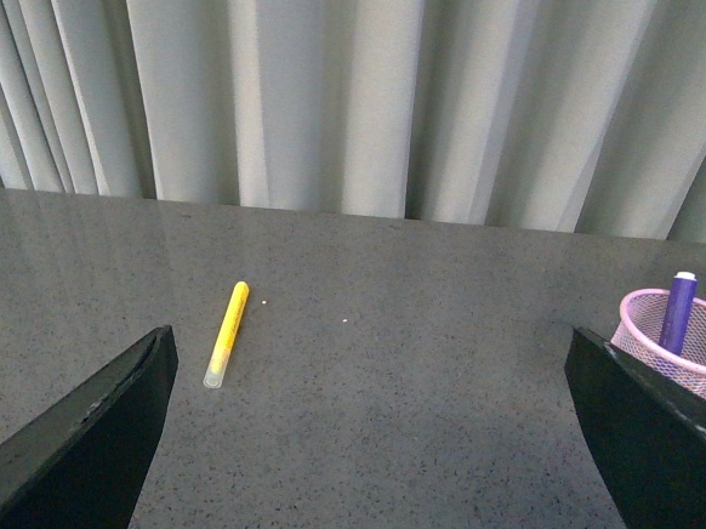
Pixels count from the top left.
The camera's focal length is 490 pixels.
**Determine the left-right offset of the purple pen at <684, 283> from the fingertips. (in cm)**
right by 27 cm

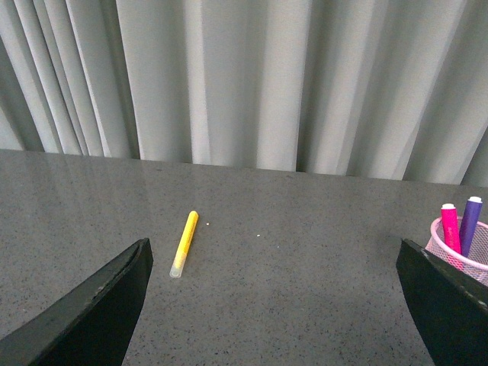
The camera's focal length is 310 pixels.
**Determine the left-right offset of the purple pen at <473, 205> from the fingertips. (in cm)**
right by 27 cm

